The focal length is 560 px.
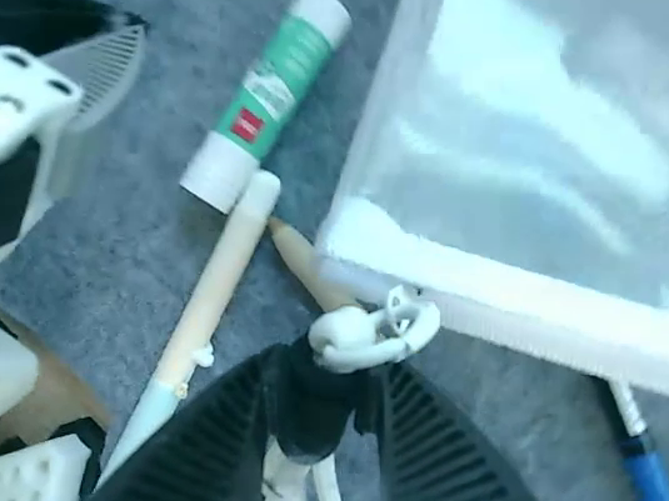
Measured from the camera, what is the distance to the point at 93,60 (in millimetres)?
155

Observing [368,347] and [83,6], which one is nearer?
[368,347]

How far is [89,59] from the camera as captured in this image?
0.155 meters

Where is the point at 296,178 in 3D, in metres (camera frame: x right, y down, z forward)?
(-0.013, -0.025, 0.197)

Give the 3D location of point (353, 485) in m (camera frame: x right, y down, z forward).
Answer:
(0.006, 0.075, 0.179)

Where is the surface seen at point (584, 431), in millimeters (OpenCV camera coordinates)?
(76, 55, 170)

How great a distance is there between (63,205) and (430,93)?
0.455ft

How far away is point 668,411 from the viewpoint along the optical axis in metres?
0.166

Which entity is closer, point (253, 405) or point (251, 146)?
point (253, 405)

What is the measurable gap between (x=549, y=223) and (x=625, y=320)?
0.123 feet

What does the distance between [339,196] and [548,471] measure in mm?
109

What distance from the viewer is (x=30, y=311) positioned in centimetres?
20.7

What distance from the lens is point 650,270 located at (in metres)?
0.173

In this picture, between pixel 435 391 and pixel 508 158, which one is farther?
pixel 508 158

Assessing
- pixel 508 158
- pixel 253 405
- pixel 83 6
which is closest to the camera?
pixel 253 405

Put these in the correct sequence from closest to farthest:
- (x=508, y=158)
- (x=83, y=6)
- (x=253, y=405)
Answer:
(x=253, y=405) → (x=83, y=6) → (x=508, y=158)

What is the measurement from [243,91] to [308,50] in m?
0.025

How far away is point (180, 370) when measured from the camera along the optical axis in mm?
186

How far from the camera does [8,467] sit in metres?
0.182

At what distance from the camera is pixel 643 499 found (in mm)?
163

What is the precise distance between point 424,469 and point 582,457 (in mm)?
106

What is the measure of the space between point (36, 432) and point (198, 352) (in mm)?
67

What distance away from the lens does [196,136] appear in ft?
0.675
